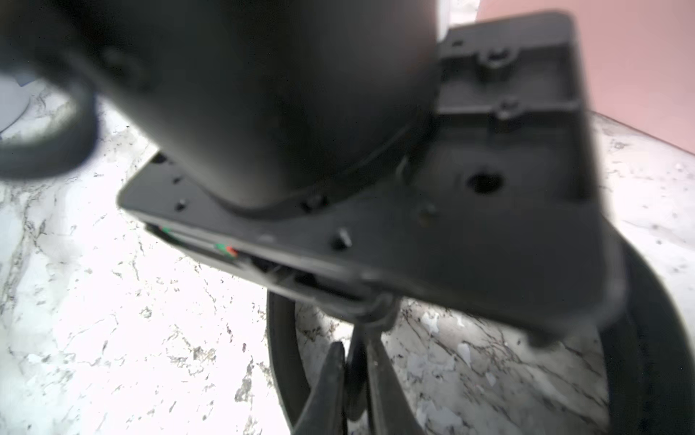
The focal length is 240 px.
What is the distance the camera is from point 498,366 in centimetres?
11.6

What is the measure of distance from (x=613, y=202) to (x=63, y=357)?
34.2 cm

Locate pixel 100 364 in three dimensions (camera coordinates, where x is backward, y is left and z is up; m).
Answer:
(-0.141, 0.145, -0.080)

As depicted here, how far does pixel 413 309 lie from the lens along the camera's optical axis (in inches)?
5.23

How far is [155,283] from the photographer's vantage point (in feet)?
0.527

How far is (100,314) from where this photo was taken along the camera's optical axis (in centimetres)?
15.5

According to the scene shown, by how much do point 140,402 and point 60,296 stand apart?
10.1 cm

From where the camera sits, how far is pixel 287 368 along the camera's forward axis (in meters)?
0.121

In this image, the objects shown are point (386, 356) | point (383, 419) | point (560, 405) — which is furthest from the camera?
point (560, 405)

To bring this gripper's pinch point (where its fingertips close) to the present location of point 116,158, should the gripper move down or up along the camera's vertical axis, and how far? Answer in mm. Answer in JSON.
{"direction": "up", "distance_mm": 100}

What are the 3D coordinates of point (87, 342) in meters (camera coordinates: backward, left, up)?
(-0.148, 0.159, -0.072)

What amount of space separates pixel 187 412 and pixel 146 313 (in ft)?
0.210

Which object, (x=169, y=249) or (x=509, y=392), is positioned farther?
(x=169, y=249)

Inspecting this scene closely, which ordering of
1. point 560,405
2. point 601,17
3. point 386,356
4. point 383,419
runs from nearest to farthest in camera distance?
point 383,419 < point 386,356 < point 560,405 < point 601,17

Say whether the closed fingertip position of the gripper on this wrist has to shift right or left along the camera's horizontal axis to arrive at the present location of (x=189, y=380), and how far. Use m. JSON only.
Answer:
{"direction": "left", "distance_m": 0.087}

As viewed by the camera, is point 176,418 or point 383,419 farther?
point 176,418

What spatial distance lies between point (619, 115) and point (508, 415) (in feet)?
0.658

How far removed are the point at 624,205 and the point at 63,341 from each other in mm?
350

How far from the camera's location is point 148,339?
14.4 cm

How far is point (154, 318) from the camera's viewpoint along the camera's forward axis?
0.490 feet

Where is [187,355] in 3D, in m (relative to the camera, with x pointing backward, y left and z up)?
(-0.137, 0.091, -0.073)

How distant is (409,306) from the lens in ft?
0.439

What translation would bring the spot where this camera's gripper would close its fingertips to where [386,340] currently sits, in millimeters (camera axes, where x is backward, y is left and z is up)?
(-32, -19, -10)

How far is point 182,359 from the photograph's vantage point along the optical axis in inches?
5.37

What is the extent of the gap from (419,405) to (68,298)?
230 millimetres

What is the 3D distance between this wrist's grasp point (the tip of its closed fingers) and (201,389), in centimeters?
9.2

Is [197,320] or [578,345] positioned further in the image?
[197,320]
